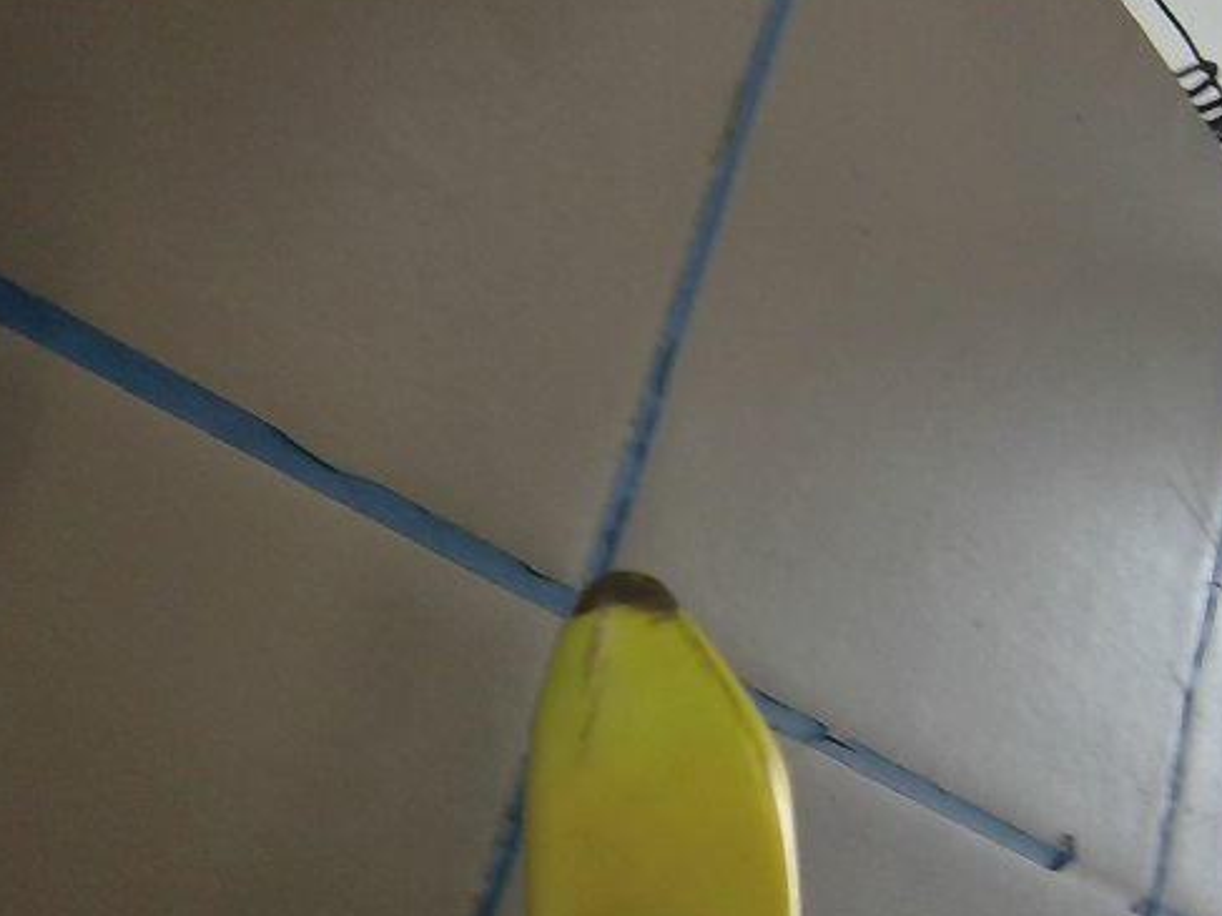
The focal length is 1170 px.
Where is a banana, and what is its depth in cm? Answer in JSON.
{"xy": [661, 857], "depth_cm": 13.5}
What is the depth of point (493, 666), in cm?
36.1
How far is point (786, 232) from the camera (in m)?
0.44
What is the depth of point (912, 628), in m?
0.49
